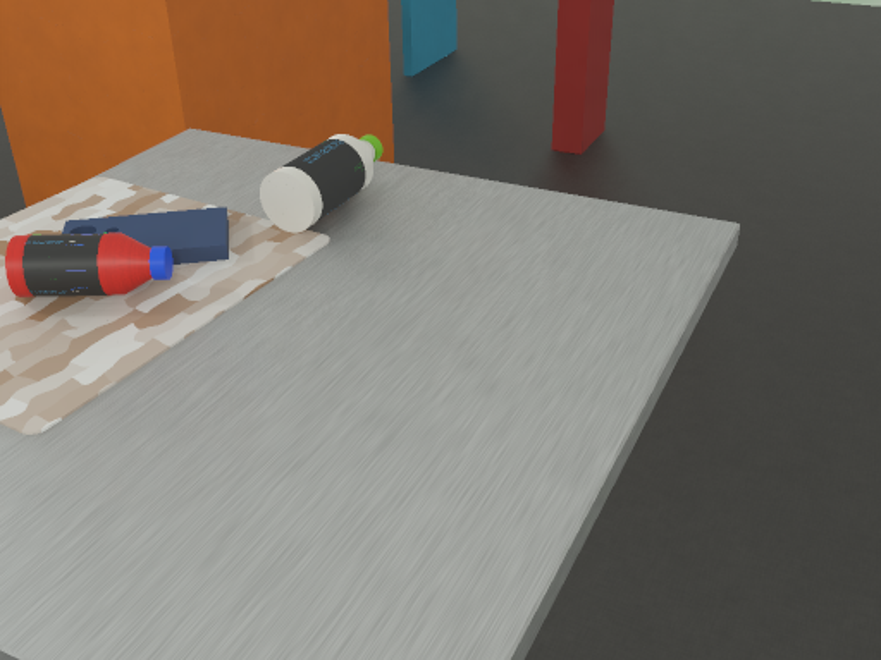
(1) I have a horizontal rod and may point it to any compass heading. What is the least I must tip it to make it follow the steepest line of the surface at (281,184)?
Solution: ~90 degrees
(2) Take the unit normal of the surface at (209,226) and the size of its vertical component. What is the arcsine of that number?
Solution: ~90 degrees
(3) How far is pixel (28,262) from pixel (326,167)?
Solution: ~29.8 cm
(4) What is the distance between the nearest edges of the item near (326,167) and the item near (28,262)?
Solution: ~13.3 cm
